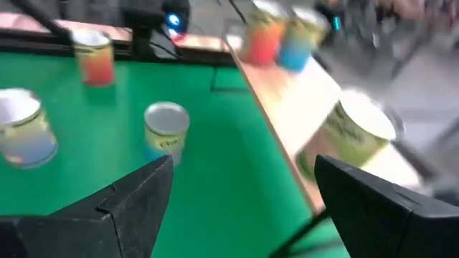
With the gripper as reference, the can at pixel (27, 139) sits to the left.
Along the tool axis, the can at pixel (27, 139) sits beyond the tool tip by 197 millimeters.
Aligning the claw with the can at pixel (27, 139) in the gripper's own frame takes 284 millimeters left and 68 millimeters down.
